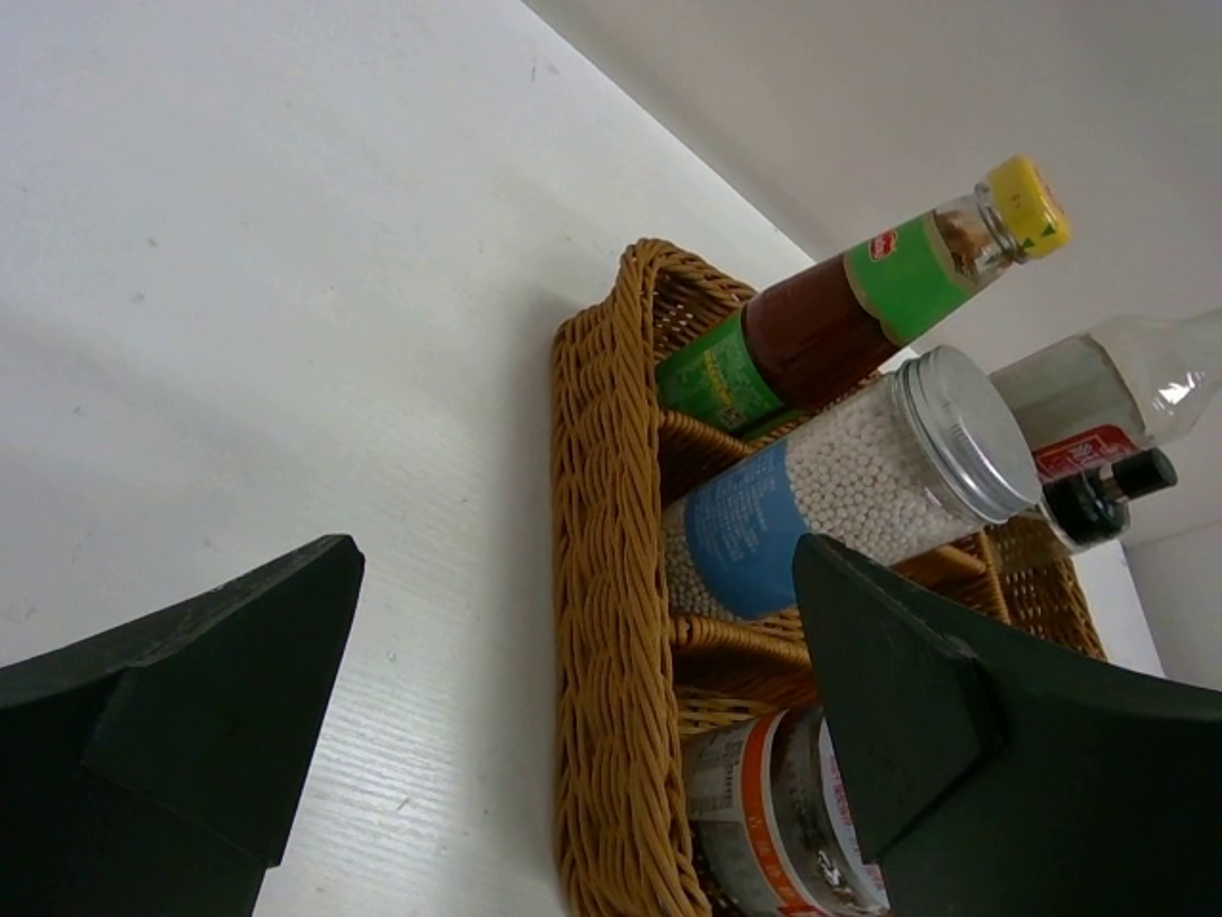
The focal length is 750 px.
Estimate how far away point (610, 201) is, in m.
0.450
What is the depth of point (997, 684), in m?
0.075
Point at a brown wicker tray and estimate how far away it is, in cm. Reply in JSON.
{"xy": [652, 679], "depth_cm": 22.9}
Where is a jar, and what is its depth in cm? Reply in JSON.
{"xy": [919, 463], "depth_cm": 22.2}
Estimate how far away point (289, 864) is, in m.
0.203
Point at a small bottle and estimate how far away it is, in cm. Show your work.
Location: (825, 325)
Endpoints: (832, 259), (891, 354)
Size in the image = sqrt((891 - 832)**2 + (354 - 259)**2) = 112 px
Physical size ~ 4.1 cm
Depth = focal length * physical size / size in the image = 750 * 4.1 / 112 = 27.5 cm
